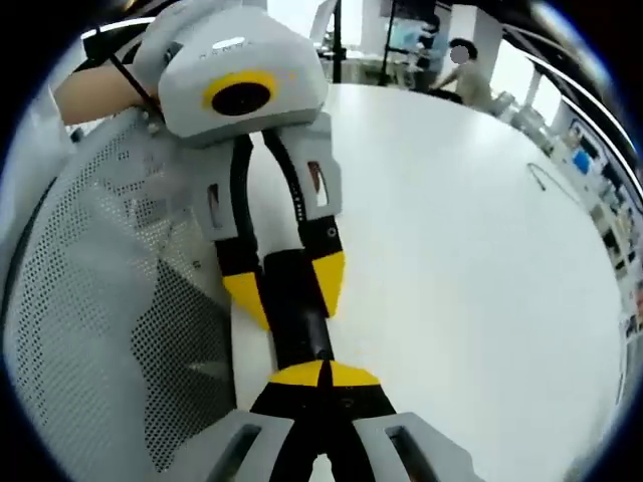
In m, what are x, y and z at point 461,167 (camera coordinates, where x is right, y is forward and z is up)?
(0.222, 0.264, 0.146)

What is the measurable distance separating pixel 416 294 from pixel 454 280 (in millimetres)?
45

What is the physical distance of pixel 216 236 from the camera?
0.355 feet

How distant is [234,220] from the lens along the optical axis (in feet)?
0.354

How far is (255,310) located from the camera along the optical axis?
124mm

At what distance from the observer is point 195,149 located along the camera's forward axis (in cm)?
9.1

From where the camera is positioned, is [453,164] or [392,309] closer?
[392,309]

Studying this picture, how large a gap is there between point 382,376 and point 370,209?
0.154m

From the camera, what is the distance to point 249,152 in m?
0.119

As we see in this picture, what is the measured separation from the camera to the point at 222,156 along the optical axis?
97mm

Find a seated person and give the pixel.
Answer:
[460, 60]

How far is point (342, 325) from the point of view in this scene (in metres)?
0.151

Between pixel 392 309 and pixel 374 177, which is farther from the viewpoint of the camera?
pixel 374 177

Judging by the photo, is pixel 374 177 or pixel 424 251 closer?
pixel 424 251

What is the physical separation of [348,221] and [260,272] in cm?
10.2

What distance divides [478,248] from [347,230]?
5.83 inches

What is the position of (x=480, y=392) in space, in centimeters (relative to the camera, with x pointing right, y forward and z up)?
(13.4, 11.5, -11.3)

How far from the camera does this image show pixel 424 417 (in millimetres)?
112

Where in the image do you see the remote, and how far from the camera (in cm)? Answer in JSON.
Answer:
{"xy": [298, 319], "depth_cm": 13.1}
